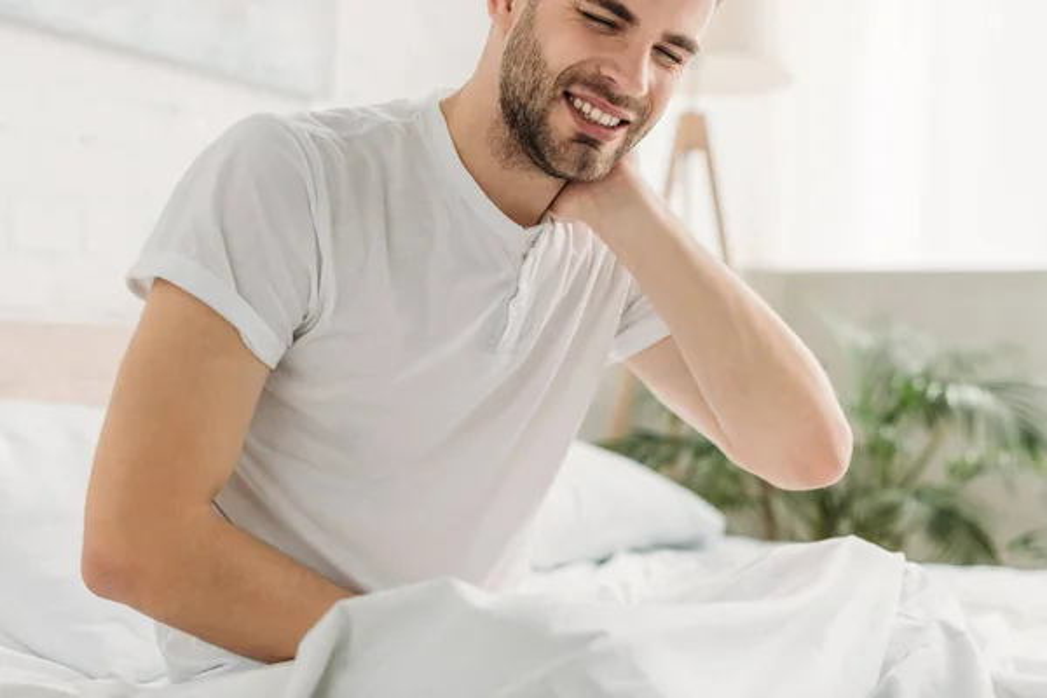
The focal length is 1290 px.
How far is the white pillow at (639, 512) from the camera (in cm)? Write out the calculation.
Edges: (529, 547), (724, 518)
Real size ≈ 35.4 cm
Apparent size = √((724 - 529)² + (547 - 518)²) = 197 px
Distance from the camera = focal length × real size / apparent size = 1290 × 35.4 / 197 = 231.8 cm
